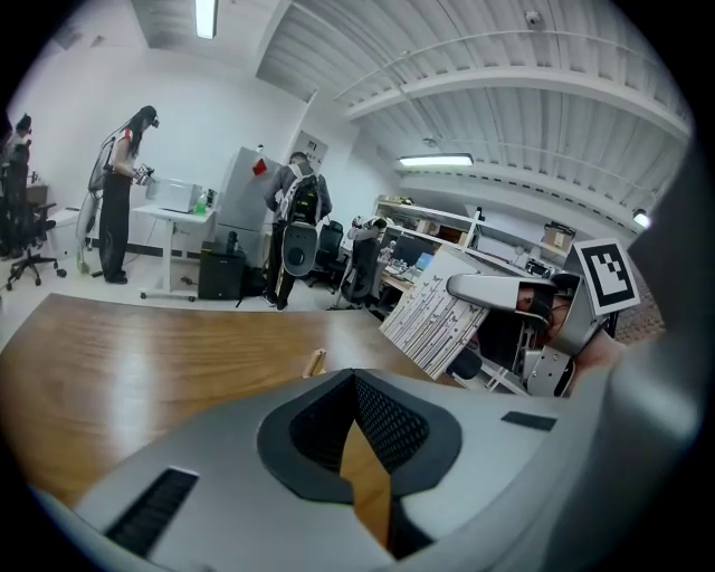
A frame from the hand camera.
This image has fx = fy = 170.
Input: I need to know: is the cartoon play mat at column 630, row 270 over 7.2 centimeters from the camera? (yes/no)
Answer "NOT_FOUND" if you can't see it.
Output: NOT_FOUND
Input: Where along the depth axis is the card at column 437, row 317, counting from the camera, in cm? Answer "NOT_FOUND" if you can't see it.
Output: around 18 centimeters
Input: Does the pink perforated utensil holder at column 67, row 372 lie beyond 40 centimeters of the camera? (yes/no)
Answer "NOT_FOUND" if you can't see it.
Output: NOT_FOUND
